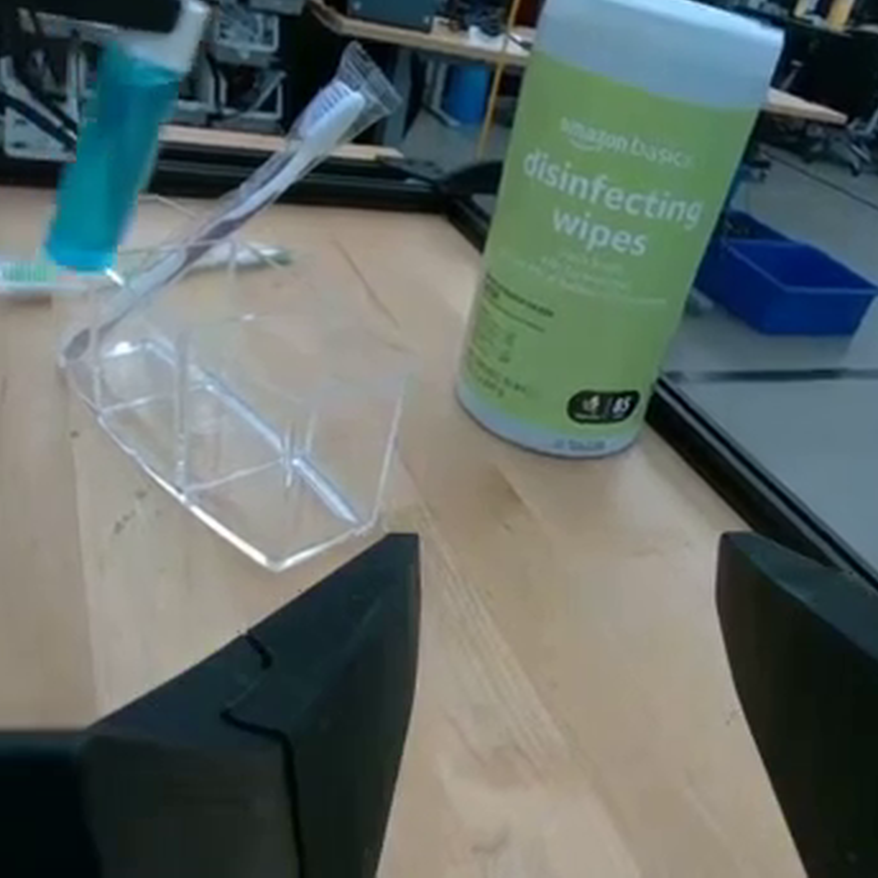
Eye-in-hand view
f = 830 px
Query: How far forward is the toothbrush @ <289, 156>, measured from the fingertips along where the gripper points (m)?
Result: 0.269
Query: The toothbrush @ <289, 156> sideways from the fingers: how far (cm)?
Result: left: 9.5
